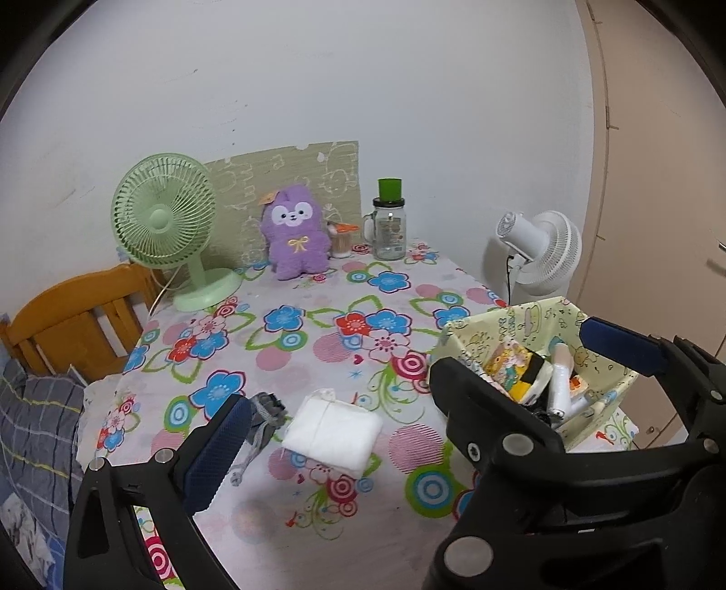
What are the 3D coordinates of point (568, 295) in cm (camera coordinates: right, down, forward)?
(100.5, -10.7, 112.4)

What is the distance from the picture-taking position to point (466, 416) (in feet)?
0.237

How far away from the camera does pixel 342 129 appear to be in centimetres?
56.7

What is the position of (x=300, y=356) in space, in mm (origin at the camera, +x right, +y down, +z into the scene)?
(-92, 55, 380)

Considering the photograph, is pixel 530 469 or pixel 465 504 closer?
pixel 530 469

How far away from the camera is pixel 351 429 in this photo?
0.257 metres

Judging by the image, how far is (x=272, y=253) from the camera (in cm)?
56.8

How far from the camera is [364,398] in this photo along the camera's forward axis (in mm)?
318

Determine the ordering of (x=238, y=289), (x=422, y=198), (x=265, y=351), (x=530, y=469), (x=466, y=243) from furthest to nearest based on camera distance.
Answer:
(x=466, y=243) → (x=422, y=198) → (x=238, y=289) → (x=265, y=351) → (x=530, y=469)

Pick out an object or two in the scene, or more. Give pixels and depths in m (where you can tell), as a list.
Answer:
- purple plush animal (297, 238): 0.559 m
- green desk fan (166, 227): 0.362 m
- green lid (390, 190): 0.558 m
- trailing cord (265, 415)

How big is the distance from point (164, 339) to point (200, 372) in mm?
158

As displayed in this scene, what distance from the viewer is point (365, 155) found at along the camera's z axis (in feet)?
2.038

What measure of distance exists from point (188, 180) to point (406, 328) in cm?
43.6

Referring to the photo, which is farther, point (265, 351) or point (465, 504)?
point (265, 351)

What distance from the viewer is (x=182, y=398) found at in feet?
1.019

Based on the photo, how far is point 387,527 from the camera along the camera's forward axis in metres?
0.191

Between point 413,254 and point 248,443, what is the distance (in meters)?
0.558

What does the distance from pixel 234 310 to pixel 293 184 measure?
339mm
